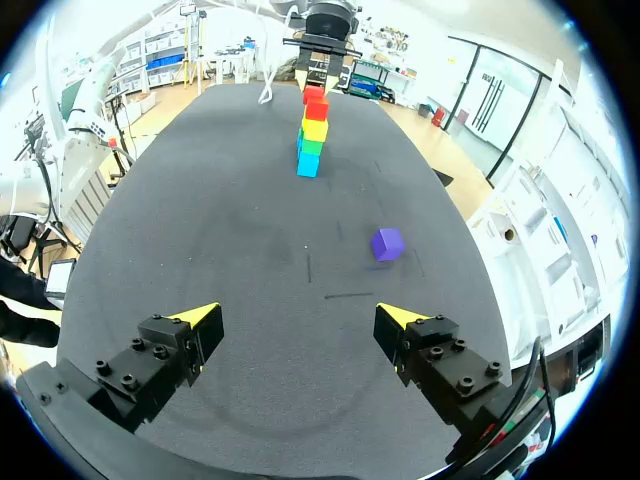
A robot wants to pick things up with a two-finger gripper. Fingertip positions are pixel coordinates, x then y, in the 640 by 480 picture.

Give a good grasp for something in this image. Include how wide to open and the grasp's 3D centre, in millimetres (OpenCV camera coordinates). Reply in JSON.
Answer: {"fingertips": [[378, 225], [388, 271]], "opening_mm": 70, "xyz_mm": [99, 17, 260]}

